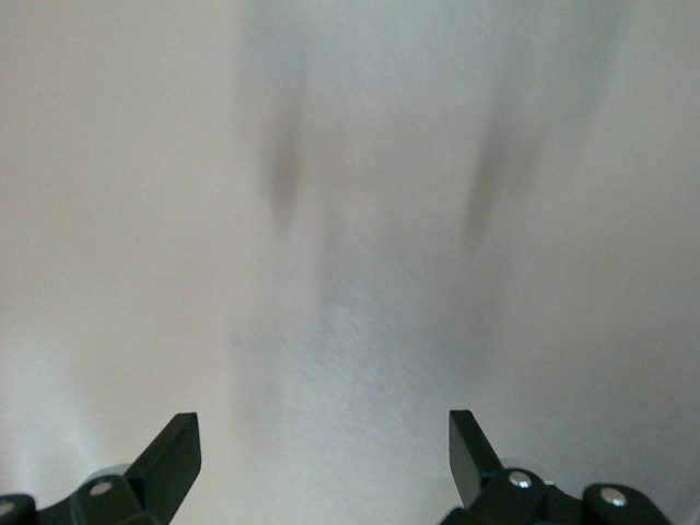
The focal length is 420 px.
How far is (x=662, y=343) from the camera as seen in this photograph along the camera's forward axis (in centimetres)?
21.5

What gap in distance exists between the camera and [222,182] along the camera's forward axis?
0.683ft

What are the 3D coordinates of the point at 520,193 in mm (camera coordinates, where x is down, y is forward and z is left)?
(-33, 196, -78)

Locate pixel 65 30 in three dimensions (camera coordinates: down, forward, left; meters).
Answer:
(-0.106, 0.190, 0.130)

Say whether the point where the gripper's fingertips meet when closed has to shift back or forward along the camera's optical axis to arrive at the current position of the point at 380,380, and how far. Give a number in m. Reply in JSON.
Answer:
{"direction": "forward", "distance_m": 0.077}

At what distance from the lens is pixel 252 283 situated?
0.744ft

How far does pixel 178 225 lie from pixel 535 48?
18.6cm

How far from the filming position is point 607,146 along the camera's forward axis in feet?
0.61

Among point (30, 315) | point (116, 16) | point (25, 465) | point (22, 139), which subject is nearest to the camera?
point (116, 16)

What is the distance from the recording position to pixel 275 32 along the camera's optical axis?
0.18 meters

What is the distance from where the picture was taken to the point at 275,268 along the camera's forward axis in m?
0.22

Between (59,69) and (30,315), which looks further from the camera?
(30,315)

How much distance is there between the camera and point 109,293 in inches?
9.36

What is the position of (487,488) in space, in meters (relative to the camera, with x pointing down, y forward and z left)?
(0.055, 0.103, -0.033)

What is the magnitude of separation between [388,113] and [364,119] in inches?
0.44

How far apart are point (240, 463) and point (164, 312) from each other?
11.3 centimetres

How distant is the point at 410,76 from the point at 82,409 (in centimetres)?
28.0

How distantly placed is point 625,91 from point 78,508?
0.23 meters

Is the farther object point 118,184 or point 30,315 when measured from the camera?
point 30,315

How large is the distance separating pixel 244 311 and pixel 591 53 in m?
0.20

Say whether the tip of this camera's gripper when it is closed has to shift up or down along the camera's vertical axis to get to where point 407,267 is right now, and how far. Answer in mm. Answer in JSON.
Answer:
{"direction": "up", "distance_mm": 58}

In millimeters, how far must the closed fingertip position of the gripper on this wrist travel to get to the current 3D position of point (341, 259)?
82

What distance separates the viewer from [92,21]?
188mm

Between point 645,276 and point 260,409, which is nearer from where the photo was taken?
point 645,276

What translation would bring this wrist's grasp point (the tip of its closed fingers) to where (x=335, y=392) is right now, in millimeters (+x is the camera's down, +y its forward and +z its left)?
(15, 83, -1)

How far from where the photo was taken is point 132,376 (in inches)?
10.13

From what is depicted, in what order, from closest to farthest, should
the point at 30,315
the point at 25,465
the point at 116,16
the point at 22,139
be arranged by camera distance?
the point at 116,16 → the point at 22,139 → the point at 30,315 → the point at 25,465
